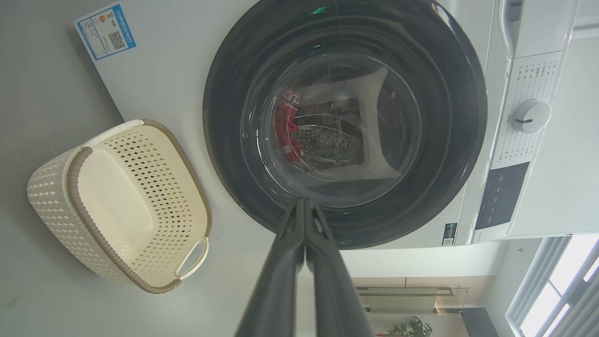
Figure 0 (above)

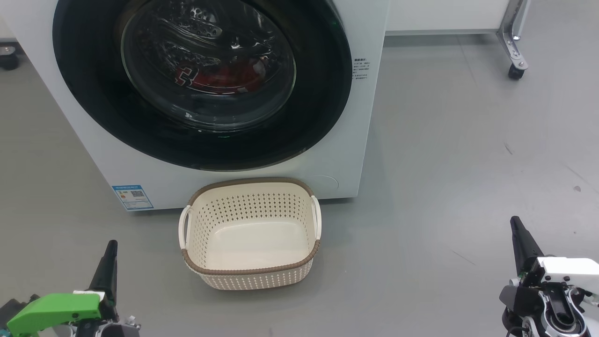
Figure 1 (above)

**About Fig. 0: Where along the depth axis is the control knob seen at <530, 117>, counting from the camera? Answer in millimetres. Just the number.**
339

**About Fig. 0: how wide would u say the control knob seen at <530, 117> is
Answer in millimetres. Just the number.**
51

